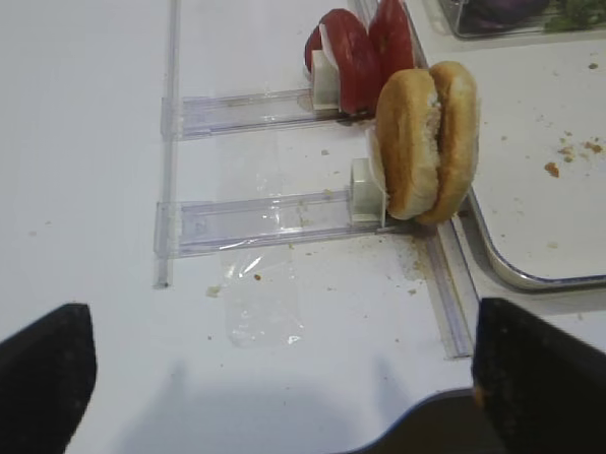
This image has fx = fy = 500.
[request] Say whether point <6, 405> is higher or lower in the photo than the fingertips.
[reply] In the photo, point <6, 405> appears lower than the fingertips.
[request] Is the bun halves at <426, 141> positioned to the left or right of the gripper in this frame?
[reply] Hmm, right.
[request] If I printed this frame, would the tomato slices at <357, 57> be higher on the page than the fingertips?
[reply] Yep.
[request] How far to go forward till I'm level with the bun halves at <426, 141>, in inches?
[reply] 5.8 inches or so.
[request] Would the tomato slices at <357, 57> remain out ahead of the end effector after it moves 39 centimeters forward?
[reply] nope
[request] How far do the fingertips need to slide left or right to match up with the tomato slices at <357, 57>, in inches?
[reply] 2.0 inches to the right.
